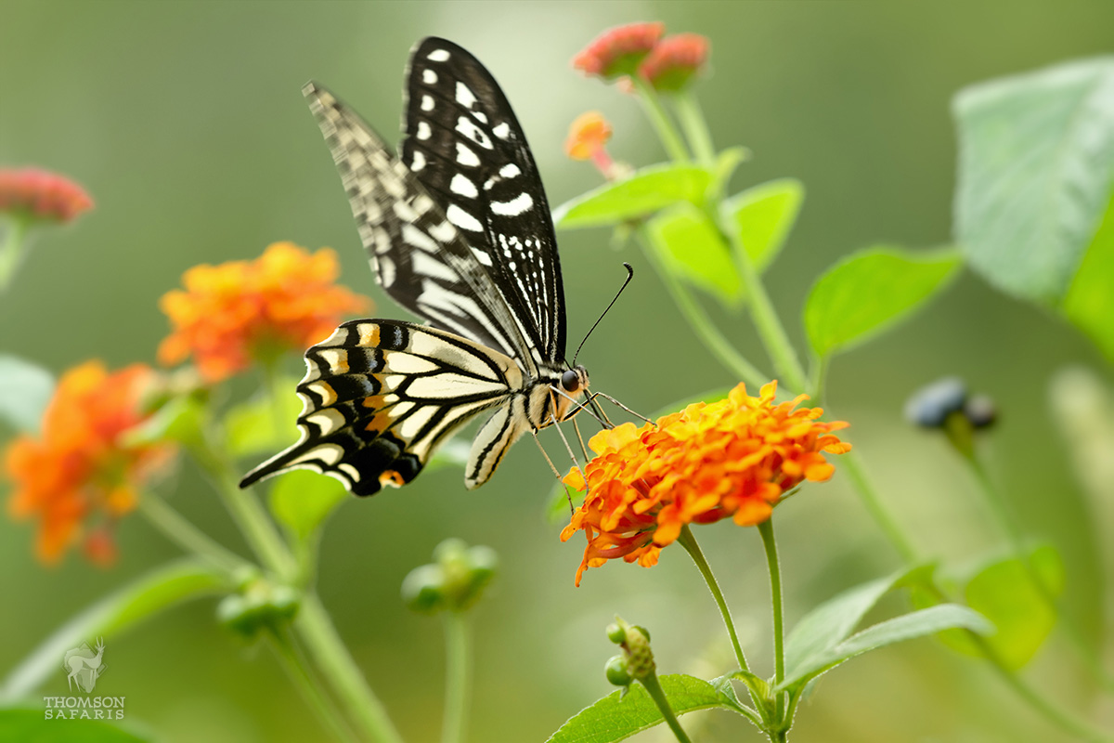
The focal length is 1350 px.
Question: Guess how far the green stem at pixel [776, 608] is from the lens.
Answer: ~18.4 cm

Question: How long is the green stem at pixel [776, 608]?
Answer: ~2.9 cm

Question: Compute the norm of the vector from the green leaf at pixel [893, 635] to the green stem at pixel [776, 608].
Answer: ~1.6 cm

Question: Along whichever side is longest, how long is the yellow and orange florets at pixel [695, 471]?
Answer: ~4.2 cm

